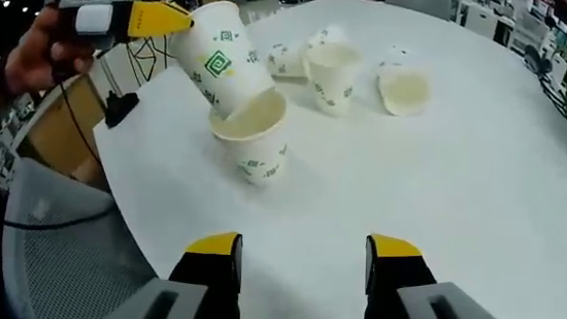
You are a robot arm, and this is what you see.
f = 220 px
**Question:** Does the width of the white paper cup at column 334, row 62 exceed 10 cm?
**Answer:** nope

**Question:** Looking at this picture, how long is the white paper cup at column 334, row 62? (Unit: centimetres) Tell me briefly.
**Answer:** It's about 9.7 cm long.

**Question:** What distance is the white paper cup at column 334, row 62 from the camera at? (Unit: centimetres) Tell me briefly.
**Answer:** 27.2 cm, roughly.

